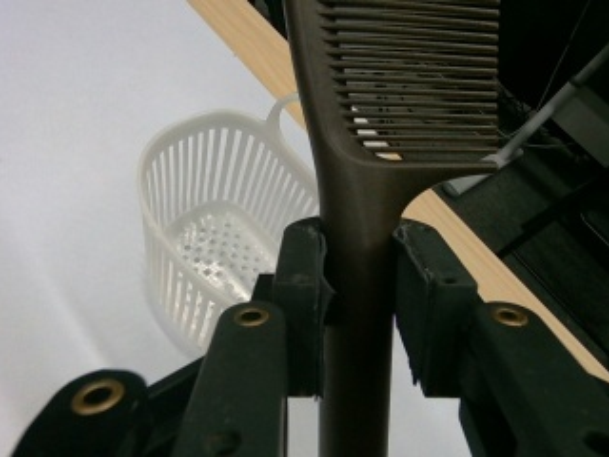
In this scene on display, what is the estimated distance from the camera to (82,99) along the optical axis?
1.100ft

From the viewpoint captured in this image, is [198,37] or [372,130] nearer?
[372,130]

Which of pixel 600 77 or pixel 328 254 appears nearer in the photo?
pixel 328 254

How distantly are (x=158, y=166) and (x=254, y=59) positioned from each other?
25.3 cm

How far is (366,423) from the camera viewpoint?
0.317 feet

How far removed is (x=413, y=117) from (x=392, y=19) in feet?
0.07

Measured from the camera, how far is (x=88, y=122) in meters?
0.33

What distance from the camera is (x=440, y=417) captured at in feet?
0.91

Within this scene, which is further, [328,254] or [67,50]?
[67,50]

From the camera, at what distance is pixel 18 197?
277 mm

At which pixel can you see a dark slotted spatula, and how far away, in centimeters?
(396, 86), 9.3 centimeters

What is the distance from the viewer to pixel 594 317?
1.26 meters

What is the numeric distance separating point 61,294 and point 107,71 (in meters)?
0.21

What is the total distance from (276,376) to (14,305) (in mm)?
246

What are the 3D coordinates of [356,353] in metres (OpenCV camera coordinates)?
(0.012, 0.029, 0.094)

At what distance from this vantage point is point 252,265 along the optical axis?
0.962ft

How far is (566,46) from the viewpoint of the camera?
4.501ft

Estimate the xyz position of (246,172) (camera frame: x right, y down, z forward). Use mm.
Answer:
(-38, -37, 275)
